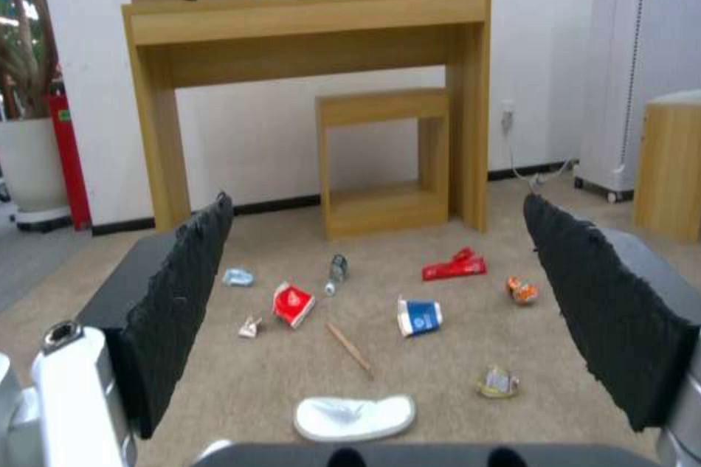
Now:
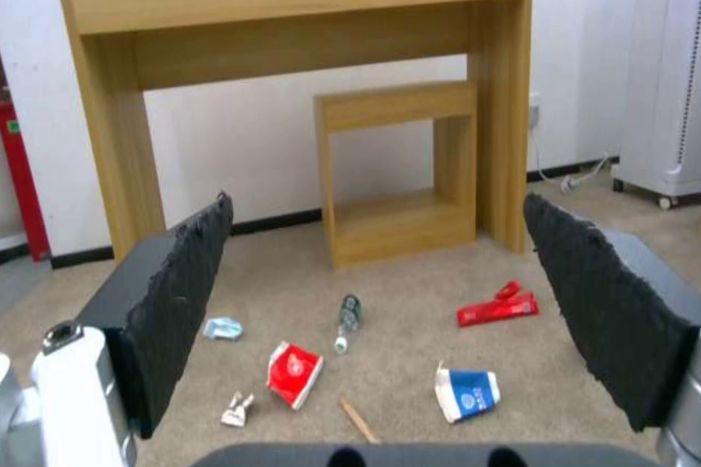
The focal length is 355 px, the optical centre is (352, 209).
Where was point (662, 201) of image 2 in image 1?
[610, 195]
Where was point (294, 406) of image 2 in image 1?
[293, 325]
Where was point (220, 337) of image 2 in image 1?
[236, 284]
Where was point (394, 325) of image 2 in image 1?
[372, 279]
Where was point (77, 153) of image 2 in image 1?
[117, 139]
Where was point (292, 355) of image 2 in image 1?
[292, 292]
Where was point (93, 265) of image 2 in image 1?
[127, 234]
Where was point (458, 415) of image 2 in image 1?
[411, 331]
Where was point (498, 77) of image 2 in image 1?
[467, 86]
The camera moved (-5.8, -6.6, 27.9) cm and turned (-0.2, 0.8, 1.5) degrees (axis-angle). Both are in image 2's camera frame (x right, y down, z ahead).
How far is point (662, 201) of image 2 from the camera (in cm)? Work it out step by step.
In image 1: (610, 195)
Lens distortion: small
Without the rotation = (610, 195) rotated by (0.2, -0.8, -1.5) degrees = (602, 187)
Shift in x = 602 - 662 = -60 px
Pixels from centre = 602 - 352 = 250 px
Depth = (focal length * move right - pixels from centre * move ahead) / shift = (355 * (-5.8) - 250 * 27.9) / (-60) = (-2059 - 6975) / (-60) = -9034 / (-60) = 150.6 cm
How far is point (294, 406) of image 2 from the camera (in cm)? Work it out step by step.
In image 1: (293, 325)
Lens distortion: small, but non-square pixels can throw off triangulation
Estimated depth ~ 77.0 cm
